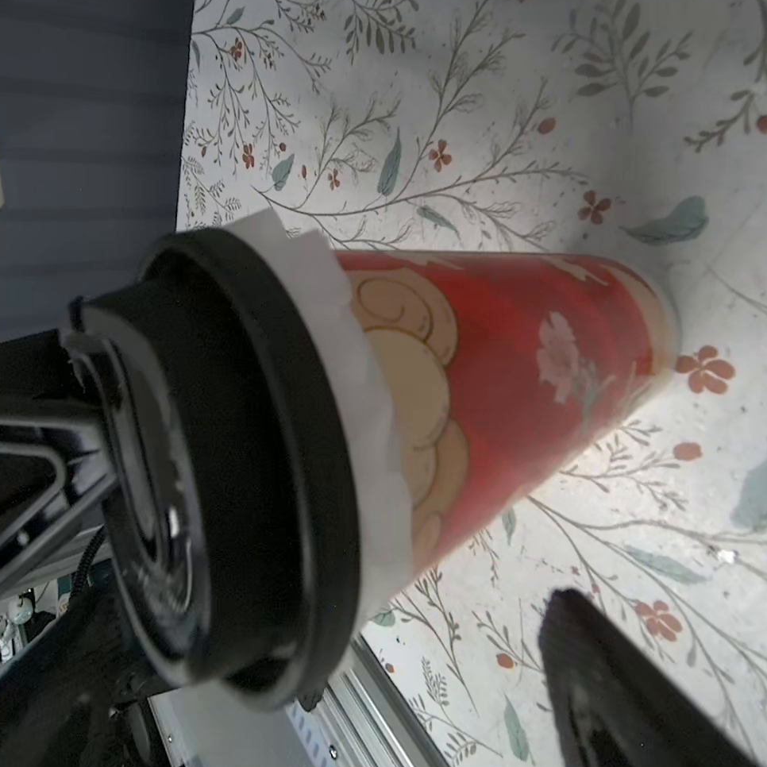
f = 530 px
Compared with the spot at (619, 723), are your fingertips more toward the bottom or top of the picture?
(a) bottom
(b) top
b
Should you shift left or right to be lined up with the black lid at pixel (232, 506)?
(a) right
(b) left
b
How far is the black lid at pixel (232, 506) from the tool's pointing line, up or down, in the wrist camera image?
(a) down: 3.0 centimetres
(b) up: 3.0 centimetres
b
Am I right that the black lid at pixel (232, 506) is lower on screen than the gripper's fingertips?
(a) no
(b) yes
a
